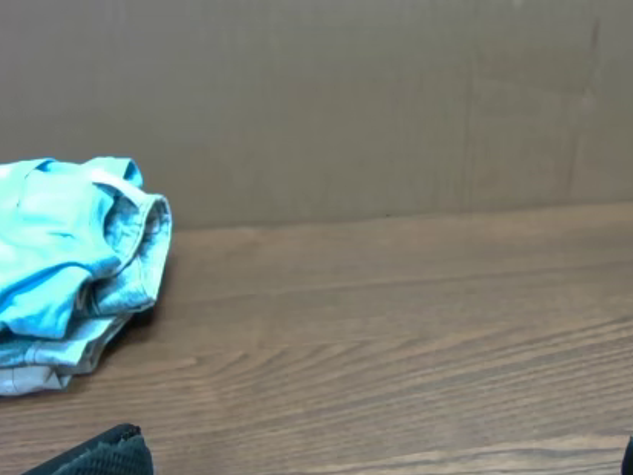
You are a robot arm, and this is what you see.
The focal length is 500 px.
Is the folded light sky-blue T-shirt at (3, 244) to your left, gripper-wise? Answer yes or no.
yes

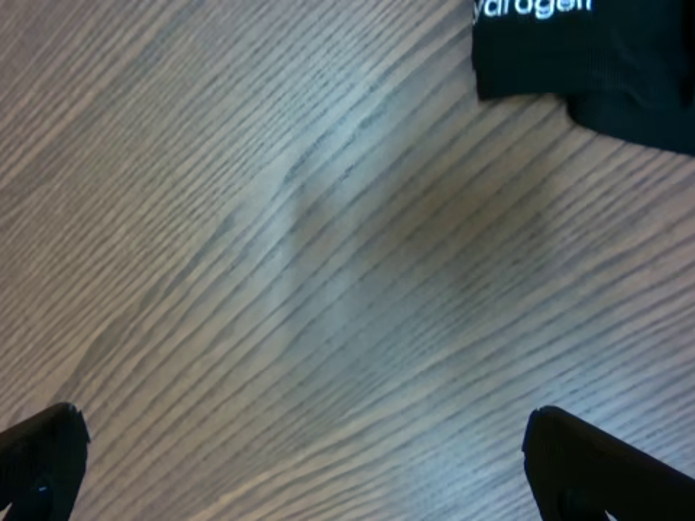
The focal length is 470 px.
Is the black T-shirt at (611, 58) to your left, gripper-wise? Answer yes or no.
no

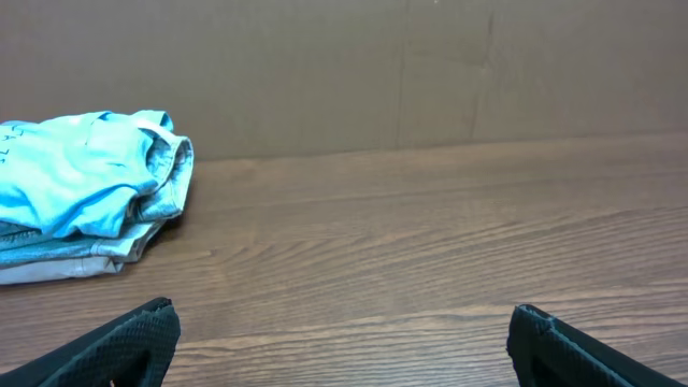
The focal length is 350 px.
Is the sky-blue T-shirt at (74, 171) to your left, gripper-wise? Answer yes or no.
yes

